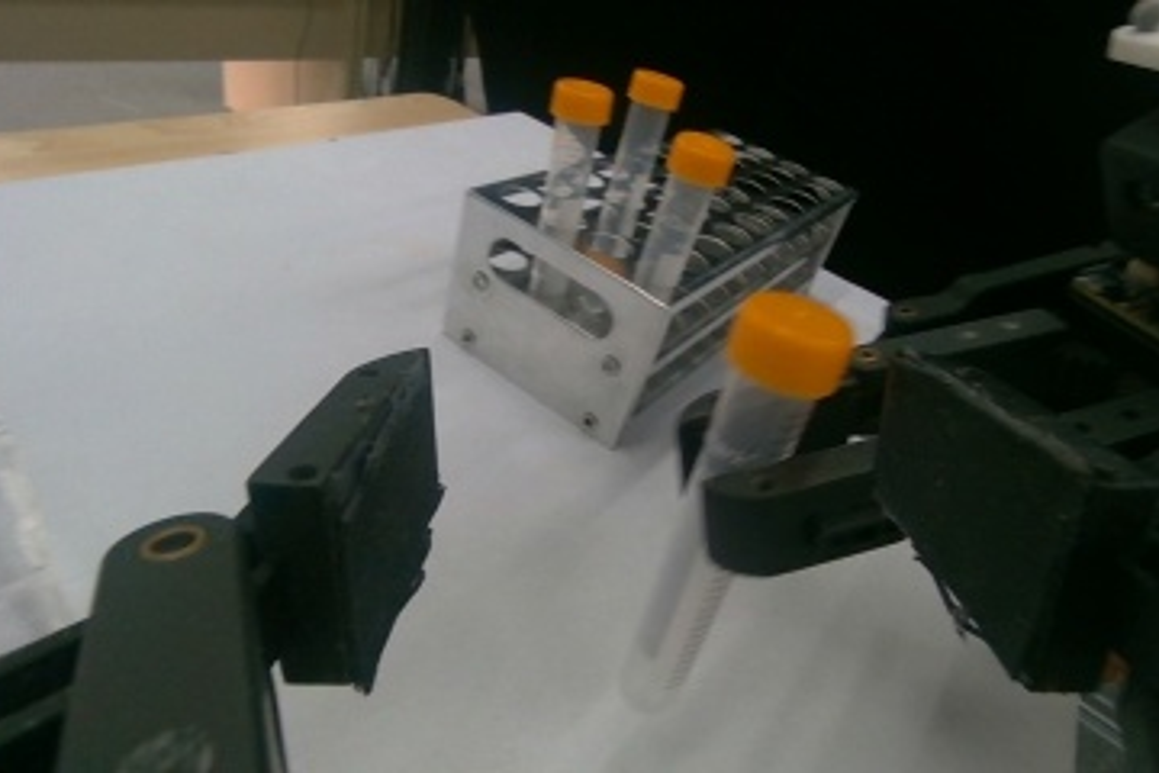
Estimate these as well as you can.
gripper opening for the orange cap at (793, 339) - 2.0 cm
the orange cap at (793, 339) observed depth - 11.9 cm
